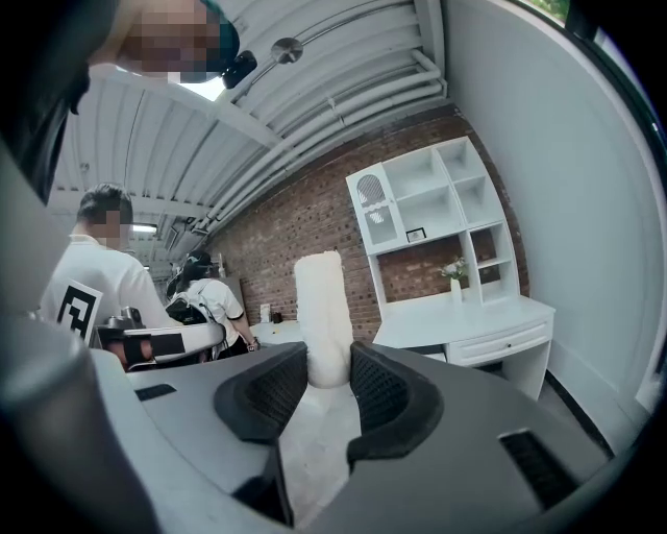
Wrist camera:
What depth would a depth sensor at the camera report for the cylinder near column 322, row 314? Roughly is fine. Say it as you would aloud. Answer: ten centimetres
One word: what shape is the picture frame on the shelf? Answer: Rectangular
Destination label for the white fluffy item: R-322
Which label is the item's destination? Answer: R-322
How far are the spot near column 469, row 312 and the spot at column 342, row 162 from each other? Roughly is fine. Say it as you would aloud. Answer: one hundred seventy-six centimetres
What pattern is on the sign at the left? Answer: It has a blocky black-and-white pattern, like a square marker code.
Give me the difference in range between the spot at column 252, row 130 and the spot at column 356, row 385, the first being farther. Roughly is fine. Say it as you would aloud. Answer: one hundred fourteen centimetres
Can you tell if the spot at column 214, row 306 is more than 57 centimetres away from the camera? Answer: yes
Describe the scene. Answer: A gripper with black textured fingers is in front of a fluffy white object, in a room with a brick wall and a white beamed ceiling. A white desk with shelves and a vase of flowers stands on the right. People are on the left, two of them in white shirts.
